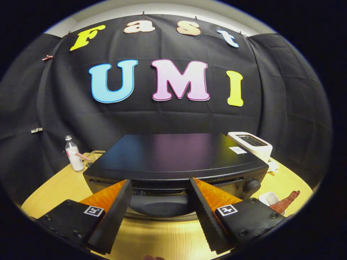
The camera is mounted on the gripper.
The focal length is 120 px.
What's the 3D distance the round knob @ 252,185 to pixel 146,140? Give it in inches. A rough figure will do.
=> 11
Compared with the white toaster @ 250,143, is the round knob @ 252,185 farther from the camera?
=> No.
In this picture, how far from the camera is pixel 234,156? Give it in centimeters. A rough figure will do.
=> 20
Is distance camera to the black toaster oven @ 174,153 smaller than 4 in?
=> No.
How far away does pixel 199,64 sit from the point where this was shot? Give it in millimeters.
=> 667
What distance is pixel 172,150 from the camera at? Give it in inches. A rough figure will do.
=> 9
